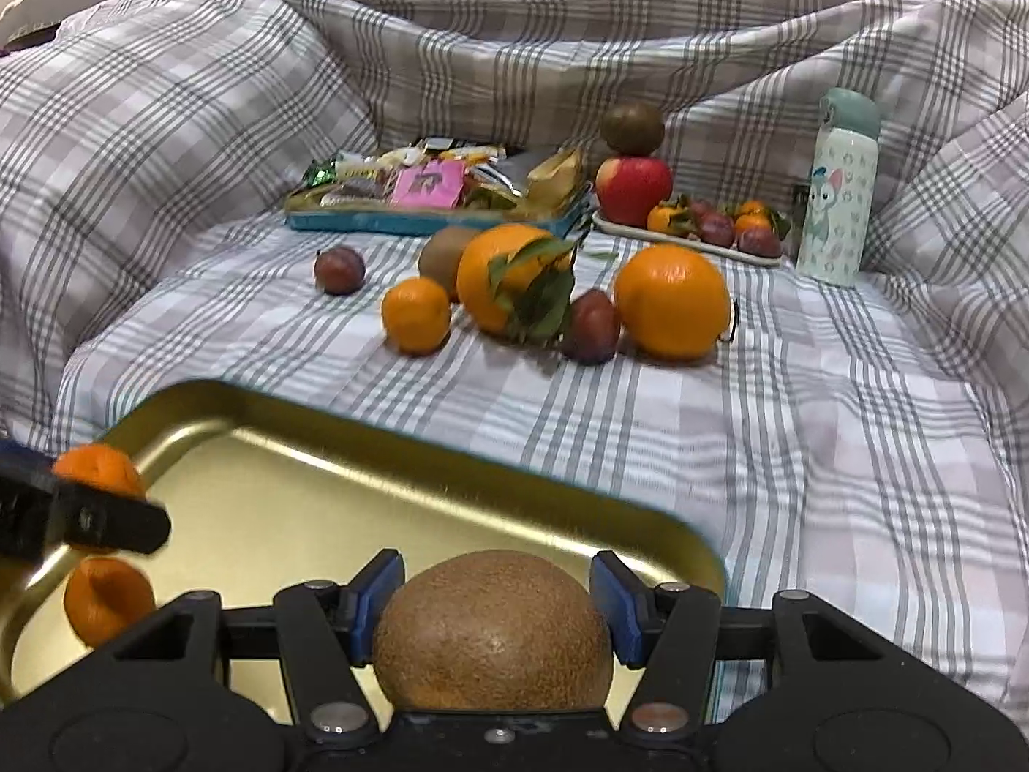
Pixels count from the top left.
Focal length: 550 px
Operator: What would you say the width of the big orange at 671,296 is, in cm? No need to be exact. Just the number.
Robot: 7
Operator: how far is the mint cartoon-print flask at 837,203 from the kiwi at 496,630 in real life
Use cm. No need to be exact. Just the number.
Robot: 50
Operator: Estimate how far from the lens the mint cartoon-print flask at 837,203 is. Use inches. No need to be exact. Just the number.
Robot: 16
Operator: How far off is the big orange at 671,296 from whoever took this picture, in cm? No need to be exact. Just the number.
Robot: 29
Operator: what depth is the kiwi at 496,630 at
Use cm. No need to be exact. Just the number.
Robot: 9
